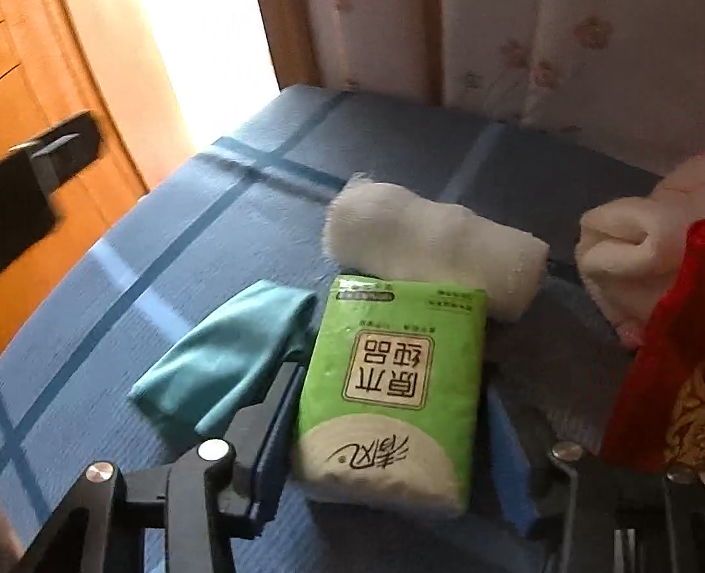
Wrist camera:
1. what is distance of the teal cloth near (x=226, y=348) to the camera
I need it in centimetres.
13.1 centimetres
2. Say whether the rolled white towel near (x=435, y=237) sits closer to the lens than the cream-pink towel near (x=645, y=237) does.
No
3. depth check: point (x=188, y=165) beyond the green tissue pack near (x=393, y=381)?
Yes
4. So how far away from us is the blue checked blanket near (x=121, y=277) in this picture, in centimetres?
18.2 centimetres
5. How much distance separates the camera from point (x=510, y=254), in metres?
0.118 metres
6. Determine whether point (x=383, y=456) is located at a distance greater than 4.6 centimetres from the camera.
Yes
